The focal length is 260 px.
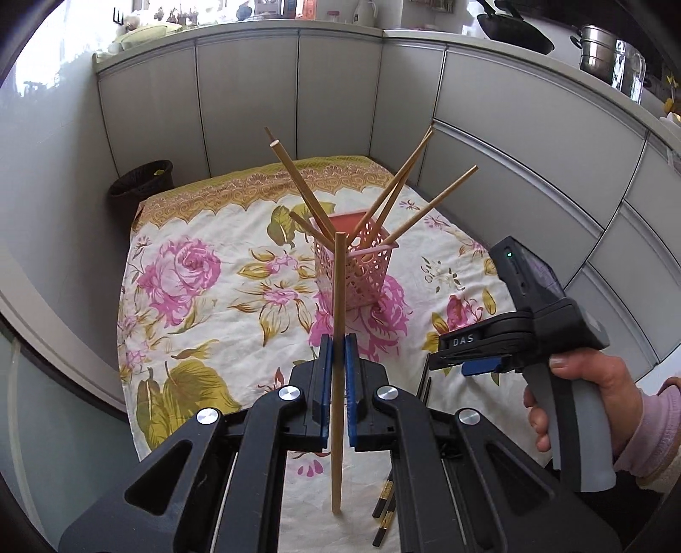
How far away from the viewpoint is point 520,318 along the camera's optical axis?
14.8cm

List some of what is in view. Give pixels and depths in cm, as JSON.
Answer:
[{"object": "pink holder", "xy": [356, 272], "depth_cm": 28.8}, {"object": "worktop", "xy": [204, 340], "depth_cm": 28.6}]

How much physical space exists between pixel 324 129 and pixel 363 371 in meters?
1.226

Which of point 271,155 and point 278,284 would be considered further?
point 271,155

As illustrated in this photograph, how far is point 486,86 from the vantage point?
574 mm

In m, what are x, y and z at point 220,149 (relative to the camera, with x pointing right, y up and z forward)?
(-0.493, 0.532, 0.908)

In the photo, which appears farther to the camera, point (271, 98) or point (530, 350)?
point (271, 98)

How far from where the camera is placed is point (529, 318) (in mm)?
145

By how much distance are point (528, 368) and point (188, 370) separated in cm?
33.6

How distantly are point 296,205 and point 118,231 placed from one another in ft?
2.305

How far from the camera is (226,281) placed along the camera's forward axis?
1.157 ft

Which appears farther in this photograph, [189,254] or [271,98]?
[271,98]

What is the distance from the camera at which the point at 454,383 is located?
272 millimetres

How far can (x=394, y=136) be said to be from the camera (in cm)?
107.4

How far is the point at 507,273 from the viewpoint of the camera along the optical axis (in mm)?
183

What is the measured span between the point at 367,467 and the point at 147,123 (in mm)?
1163

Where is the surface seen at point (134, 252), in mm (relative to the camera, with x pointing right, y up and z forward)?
(-373, 48, 366)

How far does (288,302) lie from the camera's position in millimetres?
341
